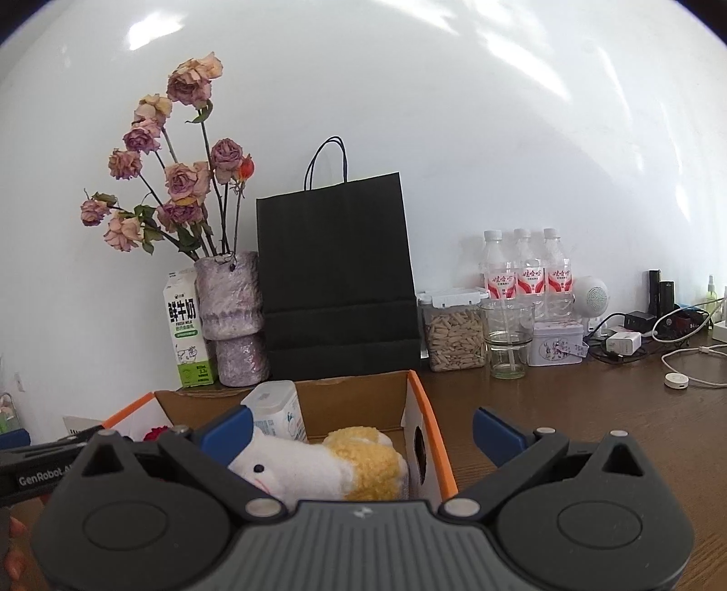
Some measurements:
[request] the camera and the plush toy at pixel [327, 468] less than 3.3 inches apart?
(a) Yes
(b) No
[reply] (b)
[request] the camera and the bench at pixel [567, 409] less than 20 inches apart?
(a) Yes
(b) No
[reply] (a)
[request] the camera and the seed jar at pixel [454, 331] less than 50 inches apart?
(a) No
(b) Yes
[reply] (b)
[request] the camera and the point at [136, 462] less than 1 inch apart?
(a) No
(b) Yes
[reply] (a)
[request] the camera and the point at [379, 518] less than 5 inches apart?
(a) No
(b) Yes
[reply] (b)
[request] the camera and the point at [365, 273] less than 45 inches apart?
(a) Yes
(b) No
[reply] (a)
